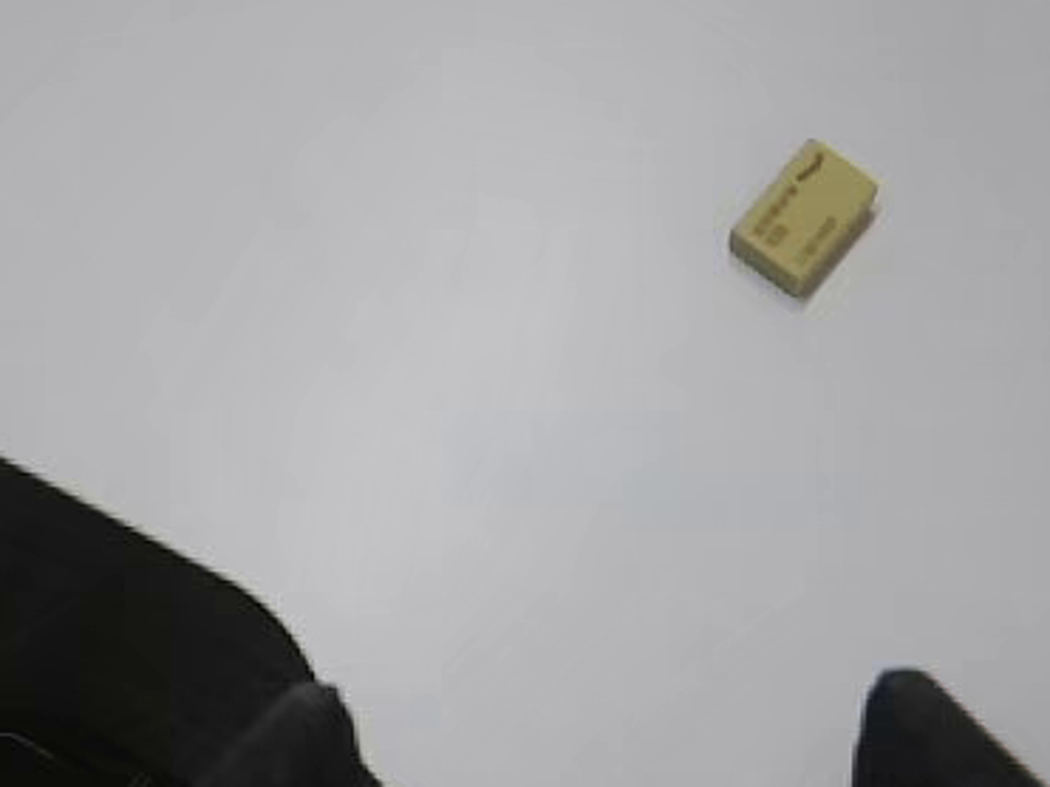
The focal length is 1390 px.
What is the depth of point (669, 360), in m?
0.33
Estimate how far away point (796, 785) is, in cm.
30.5
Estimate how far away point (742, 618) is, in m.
0.32
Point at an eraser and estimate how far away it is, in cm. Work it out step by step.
Pixel: (813, 208)
Opposite edges: (761, 274), (850, 165)
Size in pixels = sqrt((850 - 761)^2 + (274 - 165)^2) = 141 px
True size ≈ 3.4 cm
Distance = focal length * true size / size in pixels = 1390 * 3.4 / 141 = 33.5 cm
